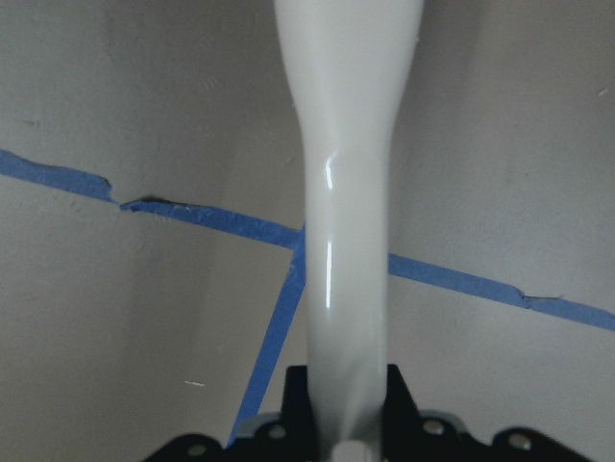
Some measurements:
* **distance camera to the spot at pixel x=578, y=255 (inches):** 8.2
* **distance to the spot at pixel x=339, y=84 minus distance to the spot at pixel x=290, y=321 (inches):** -3.8
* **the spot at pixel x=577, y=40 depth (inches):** 6.6
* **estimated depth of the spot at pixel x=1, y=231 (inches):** 7.2
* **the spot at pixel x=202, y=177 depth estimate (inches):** 7.1
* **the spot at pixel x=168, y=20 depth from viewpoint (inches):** 6.1
